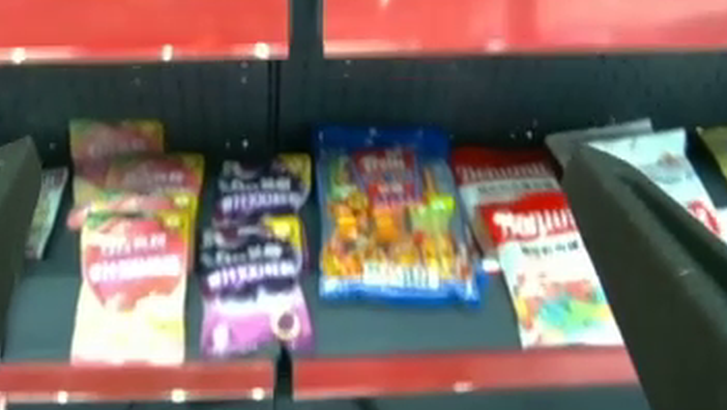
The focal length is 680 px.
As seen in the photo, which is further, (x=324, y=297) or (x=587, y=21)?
(x=324, y=297)

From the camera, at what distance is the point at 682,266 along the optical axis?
0.338 feet

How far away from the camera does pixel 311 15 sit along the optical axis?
14.35 inches

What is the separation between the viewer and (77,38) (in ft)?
1.113

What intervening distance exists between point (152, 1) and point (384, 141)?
0.499 meters

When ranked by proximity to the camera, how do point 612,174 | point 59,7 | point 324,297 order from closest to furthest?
point 612,174
point 59,7
point 324,297

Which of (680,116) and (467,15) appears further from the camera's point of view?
(680,116)

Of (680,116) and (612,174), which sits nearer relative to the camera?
(612,174)

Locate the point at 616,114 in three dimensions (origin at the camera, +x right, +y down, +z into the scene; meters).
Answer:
(0.310, -0.112, 0.903)

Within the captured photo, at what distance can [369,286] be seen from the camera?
68.8cm

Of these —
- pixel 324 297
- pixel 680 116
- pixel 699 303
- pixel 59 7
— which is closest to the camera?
pixel 699 303

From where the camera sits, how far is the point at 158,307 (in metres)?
0.659

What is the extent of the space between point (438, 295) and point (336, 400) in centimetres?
43.6

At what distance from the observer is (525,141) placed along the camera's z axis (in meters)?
0.904

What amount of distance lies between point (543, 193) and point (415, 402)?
44.7cm

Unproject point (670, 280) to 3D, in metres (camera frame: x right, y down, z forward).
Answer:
(0.042, 0.011, 0.103)

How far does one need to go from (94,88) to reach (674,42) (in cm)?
58.6

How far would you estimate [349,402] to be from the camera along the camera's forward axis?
105.9cm

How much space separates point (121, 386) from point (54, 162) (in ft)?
1.048

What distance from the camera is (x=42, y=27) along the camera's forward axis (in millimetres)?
335

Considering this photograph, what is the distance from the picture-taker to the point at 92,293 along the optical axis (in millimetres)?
661

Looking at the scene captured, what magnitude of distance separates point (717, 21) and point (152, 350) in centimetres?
52.4

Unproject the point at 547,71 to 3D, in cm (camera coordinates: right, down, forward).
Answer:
(21.1, -15.6, 83.1)
